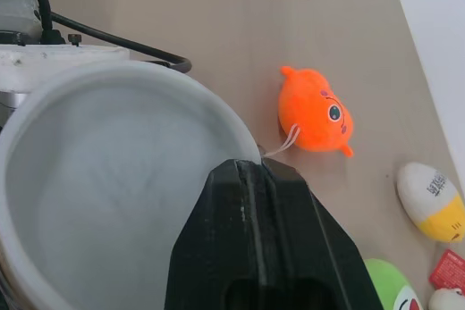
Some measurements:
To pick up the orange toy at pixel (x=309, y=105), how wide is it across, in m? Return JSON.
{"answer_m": 0.066}
